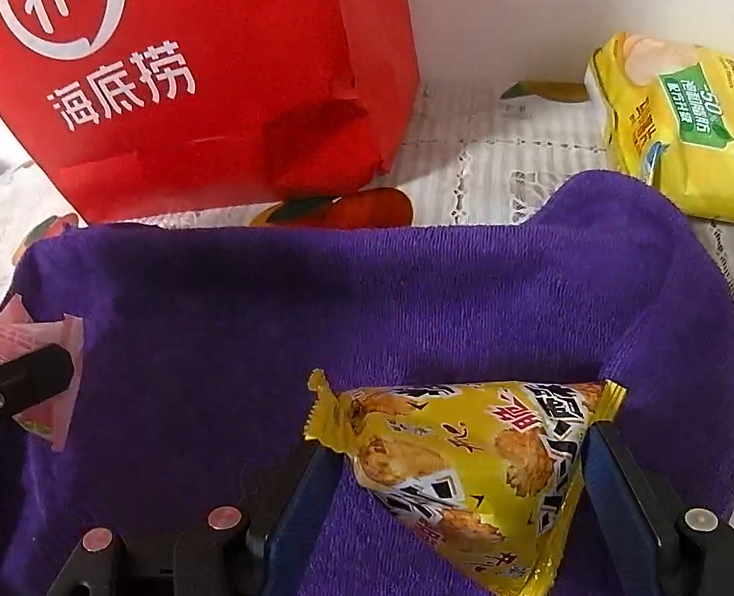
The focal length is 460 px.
Can you see the yellow triangular snack pack?
yep
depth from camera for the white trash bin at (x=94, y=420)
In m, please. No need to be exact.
This image doesn't seem to have a white trash bin in it.
how far is it pixel (x=664, y=355) to pixel (x=205, y=181)
In m, please. No need to be exact.
I get 0.21 m.
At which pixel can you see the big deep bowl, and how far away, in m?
There isn't a big deep bowl in this view.
Tell me how far it is between pixel (x=721, y=191) and pixel (x=485, y=249). In m, please. No need to be exact.
I'd say 0.10 m.
